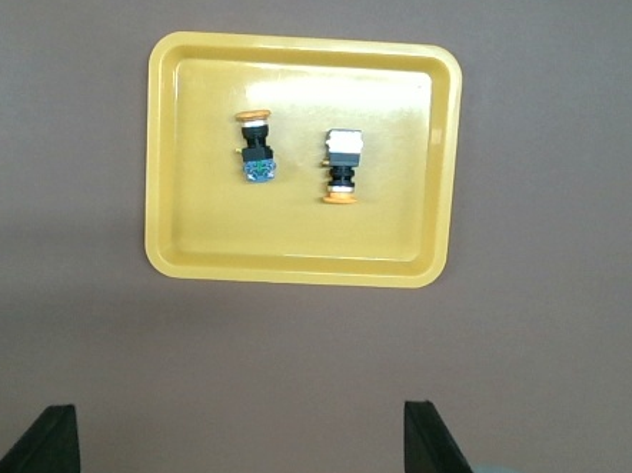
the yellow tray - width = 13.0 inches
camera-to-yellow tray distance = 24.9 inches
